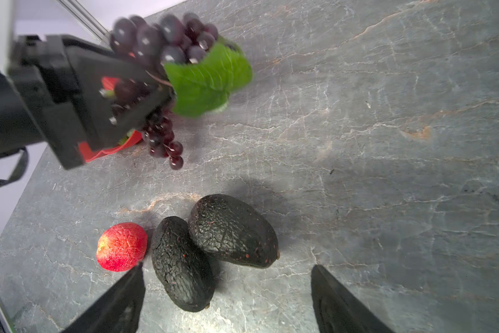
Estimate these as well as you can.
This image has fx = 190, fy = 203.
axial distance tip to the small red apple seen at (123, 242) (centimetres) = 10.9
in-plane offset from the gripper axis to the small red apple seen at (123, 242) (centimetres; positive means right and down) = [-12.2, 9.4]
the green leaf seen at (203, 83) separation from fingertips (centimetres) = 12.1
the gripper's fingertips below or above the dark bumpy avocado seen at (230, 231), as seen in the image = below
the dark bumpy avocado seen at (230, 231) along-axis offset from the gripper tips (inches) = 2.5
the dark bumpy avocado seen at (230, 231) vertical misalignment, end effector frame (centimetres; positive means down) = 3.4
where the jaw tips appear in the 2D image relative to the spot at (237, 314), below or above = above
